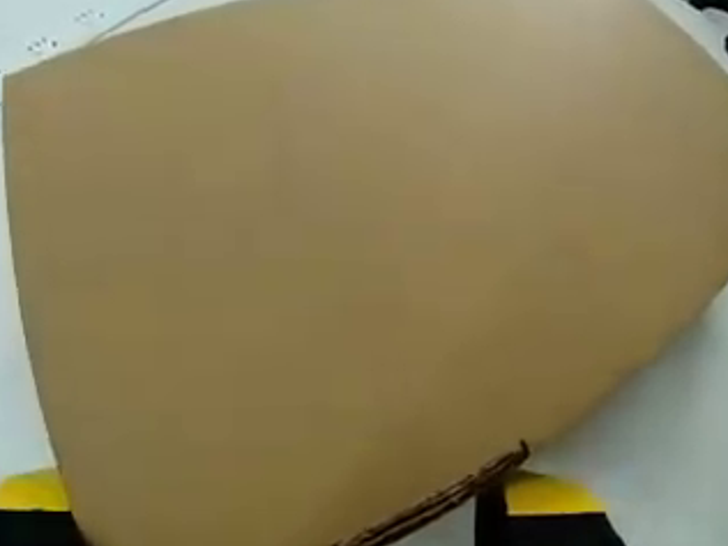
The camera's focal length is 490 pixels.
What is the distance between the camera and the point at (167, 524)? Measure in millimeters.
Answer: Close to 74 millimeters.
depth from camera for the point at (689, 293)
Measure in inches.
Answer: 4.9 inches or so.
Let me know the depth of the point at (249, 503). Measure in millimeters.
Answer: Estimated at 78 millimeters.
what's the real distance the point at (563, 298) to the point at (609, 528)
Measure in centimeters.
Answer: Approximately 5.5 centimeters.
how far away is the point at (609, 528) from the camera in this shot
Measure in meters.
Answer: 0.079 meters from the camera.
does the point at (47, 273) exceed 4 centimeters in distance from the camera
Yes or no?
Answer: Yes.
